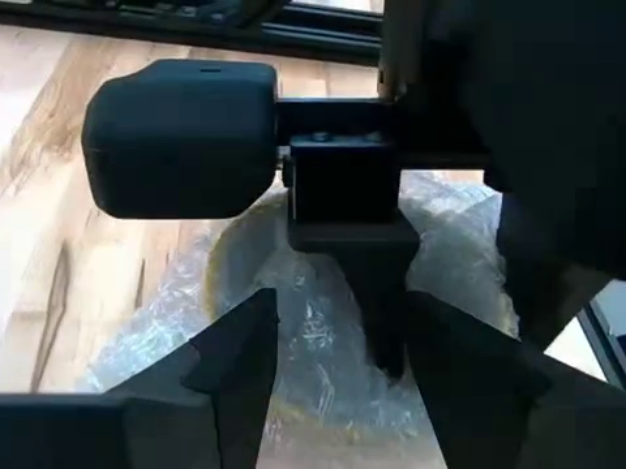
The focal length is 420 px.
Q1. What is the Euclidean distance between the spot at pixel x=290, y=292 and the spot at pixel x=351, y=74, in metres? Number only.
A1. 0.33

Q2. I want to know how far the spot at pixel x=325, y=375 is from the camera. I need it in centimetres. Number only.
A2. 10

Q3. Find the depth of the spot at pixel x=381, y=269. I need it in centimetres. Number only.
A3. 10

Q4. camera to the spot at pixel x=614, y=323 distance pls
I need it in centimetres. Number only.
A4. 26

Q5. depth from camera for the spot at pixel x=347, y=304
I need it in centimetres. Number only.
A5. 11

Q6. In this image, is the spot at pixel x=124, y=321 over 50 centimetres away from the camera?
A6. No.

